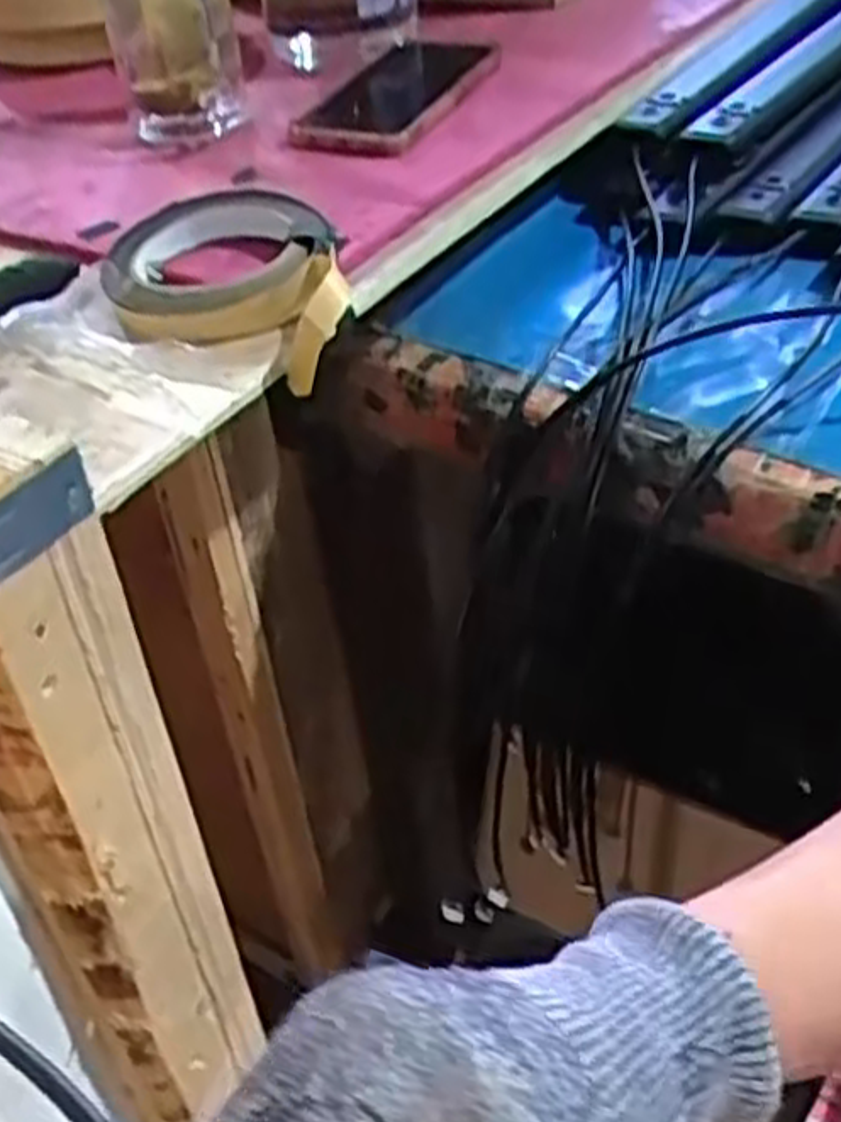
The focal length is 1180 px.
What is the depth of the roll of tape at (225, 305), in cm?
56.6
